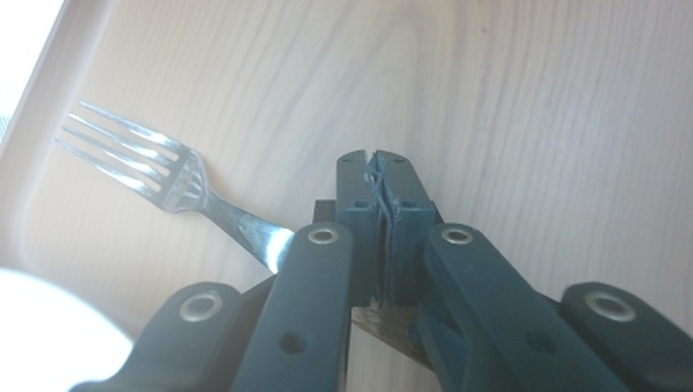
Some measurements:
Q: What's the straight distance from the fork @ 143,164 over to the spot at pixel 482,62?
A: Around 127 mm.
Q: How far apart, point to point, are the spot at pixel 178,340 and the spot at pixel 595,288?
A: Roughly 70 mm in a straight line.
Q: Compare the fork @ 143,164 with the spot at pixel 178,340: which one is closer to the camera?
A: Closer: the spot at pixel 178,340
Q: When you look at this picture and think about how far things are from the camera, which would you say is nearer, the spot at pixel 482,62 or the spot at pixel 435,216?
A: I'd say the spot at pixel 435,216.
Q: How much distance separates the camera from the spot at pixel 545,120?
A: Around 105 mm.
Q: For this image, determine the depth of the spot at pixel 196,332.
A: I'd say 55 mm.
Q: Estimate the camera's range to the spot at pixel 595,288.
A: Roughly 62 mm from the viewpoint.
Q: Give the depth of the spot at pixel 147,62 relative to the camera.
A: The camera is 145 mm from the spot at pixel 147,62.
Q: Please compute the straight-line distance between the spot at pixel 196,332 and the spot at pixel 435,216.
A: Somewhere around 56 mm.
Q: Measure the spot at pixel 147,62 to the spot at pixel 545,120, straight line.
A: I get 150 mm.
